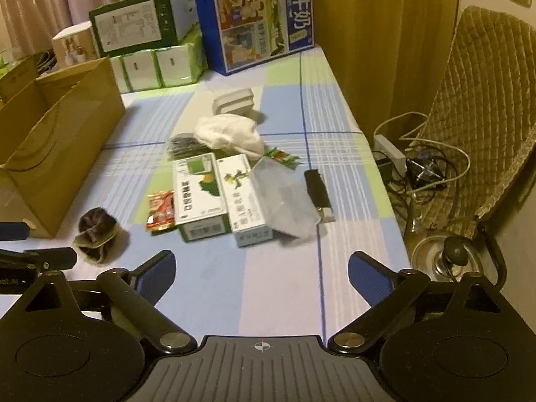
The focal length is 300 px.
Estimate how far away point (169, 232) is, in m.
0.33
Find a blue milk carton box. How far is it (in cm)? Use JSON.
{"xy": [254, 18], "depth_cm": 59.7}
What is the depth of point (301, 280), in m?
0.28
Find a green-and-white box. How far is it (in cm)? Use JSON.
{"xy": [199, 199], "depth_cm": 32.5}
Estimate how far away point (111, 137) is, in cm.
50.8
